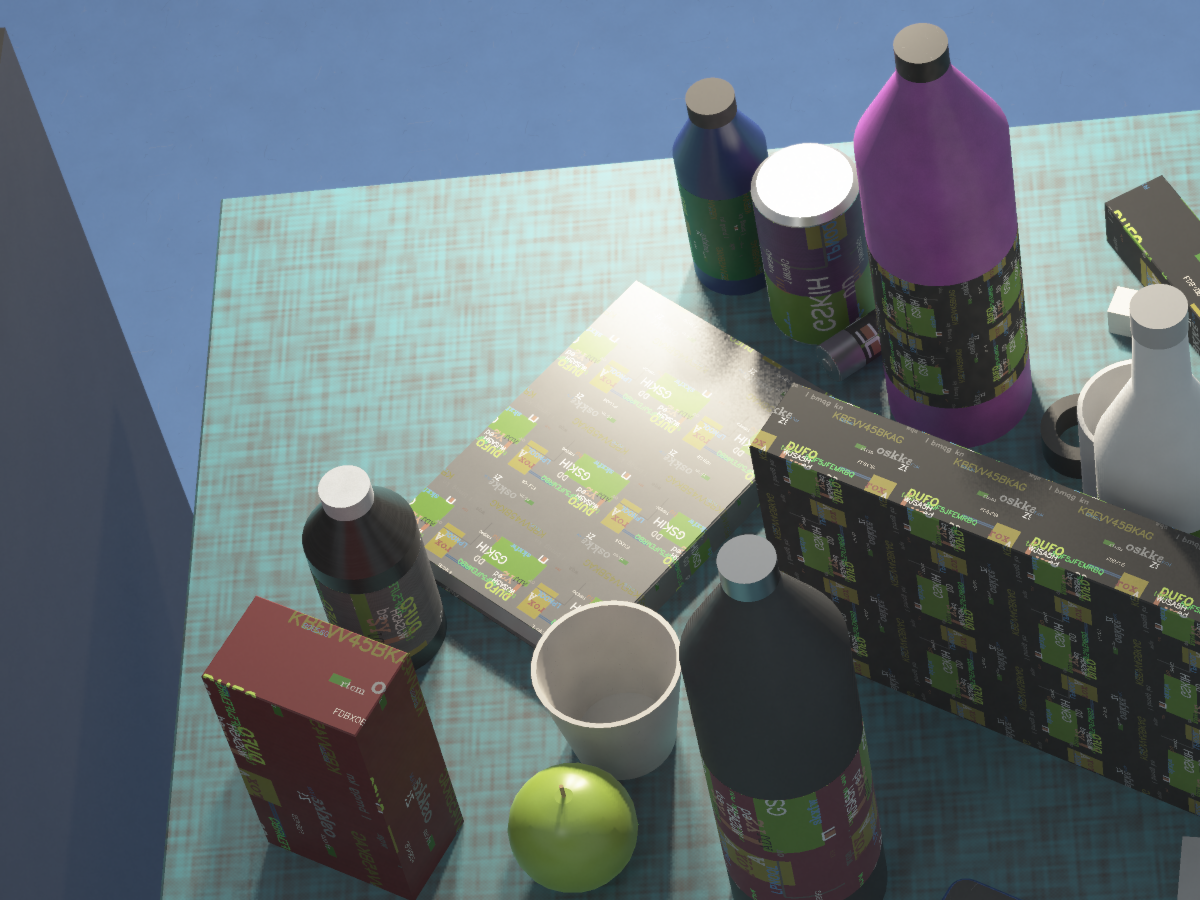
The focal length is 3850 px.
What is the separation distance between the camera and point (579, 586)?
89.35 inches

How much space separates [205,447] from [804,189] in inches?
16.27

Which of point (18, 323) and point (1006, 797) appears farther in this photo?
point (18, 323)

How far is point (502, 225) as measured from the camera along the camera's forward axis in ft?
8.145

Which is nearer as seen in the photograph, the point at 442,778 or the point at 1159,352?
the point at 1159,352

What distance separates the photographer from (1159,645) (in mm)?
2028

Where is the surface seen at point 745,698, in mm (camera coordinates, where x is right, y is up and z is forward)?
(73, -125, 1944)

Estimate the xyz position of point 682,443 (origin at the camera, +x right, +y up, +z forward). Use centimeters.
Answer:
(5.0, 0.4, 232.2)

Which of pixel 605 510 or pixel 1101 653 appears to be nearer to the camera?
pixel 1101 653

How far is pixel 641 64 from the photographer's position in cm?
375.4

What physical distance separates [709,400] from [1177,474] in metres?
0.383

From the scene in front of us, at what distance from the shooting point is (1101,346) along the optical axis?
235.3cm

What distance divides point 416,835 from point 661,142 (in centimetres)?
162.2

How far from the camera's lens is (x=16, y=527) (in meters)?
2.351

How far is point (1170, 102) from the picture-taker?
3627 millimetres

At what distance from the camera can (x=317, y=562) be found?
7.245 feet

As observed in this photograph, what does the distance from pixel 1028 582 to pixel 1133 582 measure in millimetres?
64
